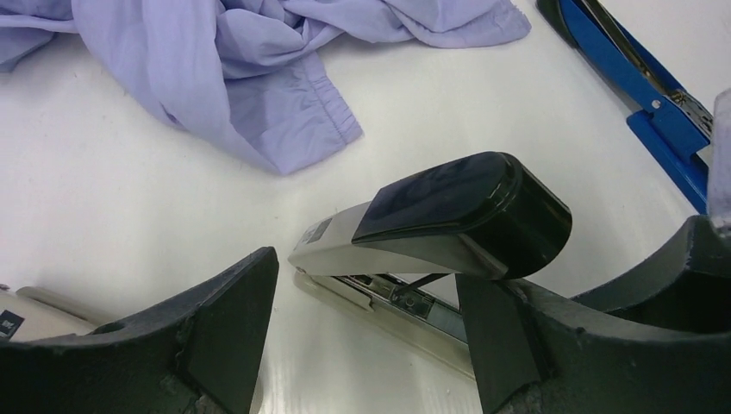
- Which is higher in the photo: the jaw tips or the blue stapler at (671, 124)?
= the blue stapler at (671, 124)
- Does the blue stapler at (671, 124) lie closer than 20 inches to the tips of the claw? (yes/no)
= yes
